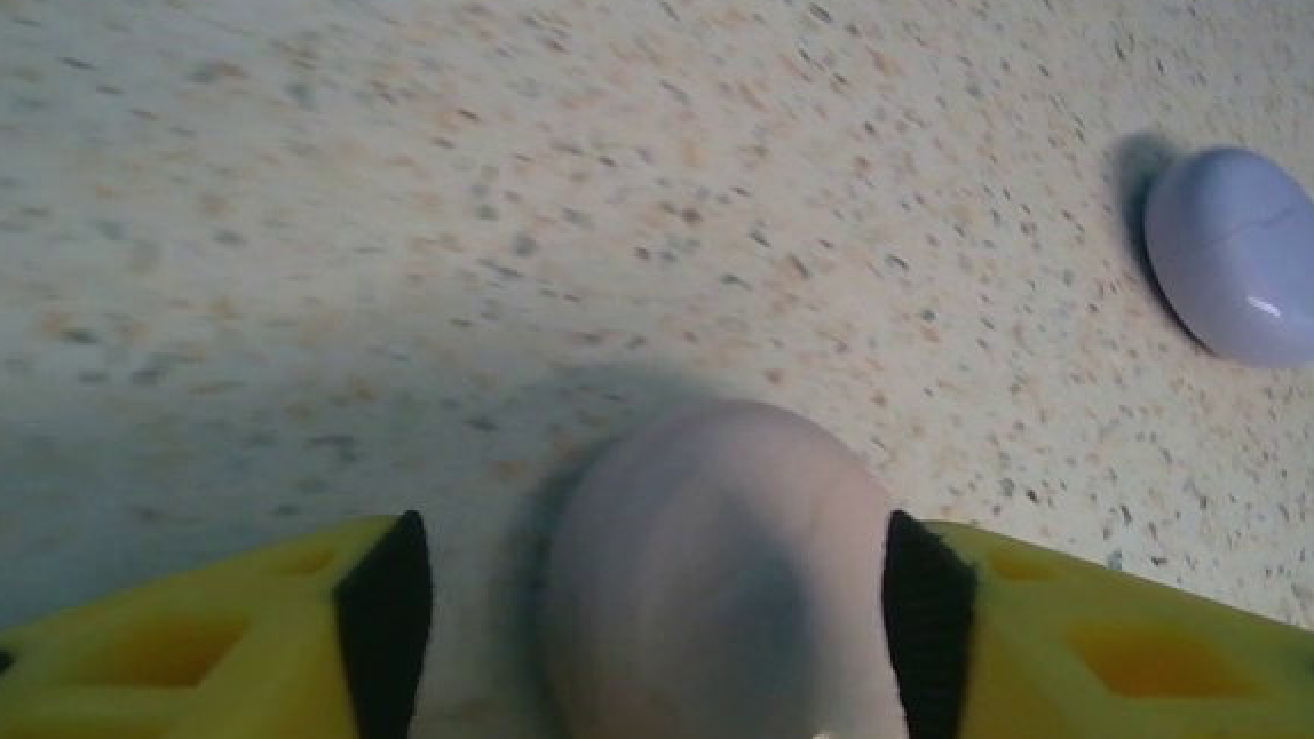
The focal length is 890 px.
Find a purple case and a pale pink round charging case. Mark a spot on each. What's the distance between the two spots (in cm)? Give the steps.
Purple case: pixel (1246, 257), depth ≈ 17.9 cm
Pale pink round charging case: pixel (726, 609), depth ≈ 10.0 cm
Difference in the image plane ≈ 11.9 cm
Depth difference = 17.9 - 10.0 = 7.9 cm
Total distance = sqrt(difference in the image plane^2 + depth difference^2) = sqrt(11.9^2 + 7.9^2) = 14.3 cm
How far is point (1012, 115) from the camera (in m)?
0.191
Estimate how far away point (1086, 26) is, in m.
0.220
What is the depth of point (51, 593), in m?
0.087
